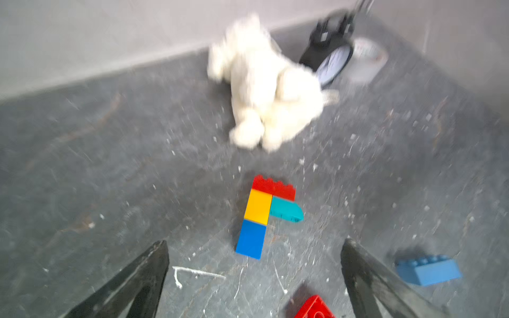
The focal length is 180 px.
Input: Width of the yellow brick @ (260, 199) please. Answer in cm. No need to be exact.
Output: 3 cm.
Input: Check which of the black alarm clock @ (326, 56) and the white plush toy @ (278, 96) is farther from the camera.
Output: The black alarm clock.
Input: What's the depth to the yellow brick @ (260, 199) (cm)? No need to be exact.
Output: 25 cm.
